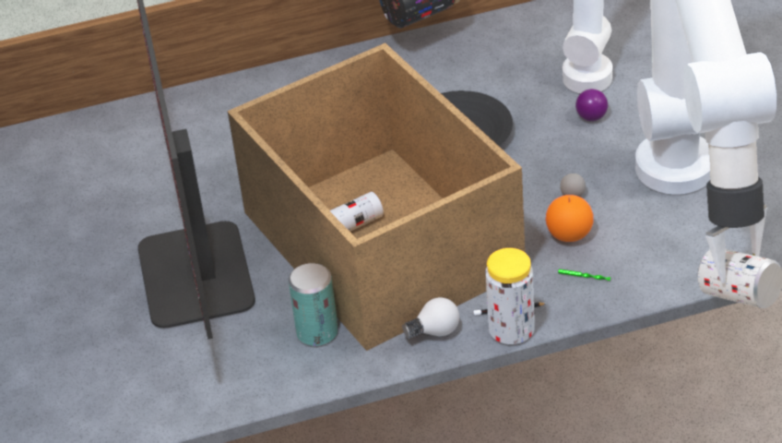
Input: What's the depth of the jar at <510, 296> in this frame?
A. 14.0 feet
B. 9.2 feet
Output: B.
Input: In three-dimensional space, how far apart are the can at <741, 279> and the jar at <510, 296>?
A. 0.3 feet
B. 0.6 feet
C. 1.1 feet
Output: C.
Input: I'd like the distance from the camera to the bulb at <433, 319>.
A. 9.4 feet
B. 2.5 feet
C. 4.8 feet
Output: A.
Input: Quick one: depth of the can at <741, 279>?
A. 17.3 feet
B. 9.1 feet
Output: B.
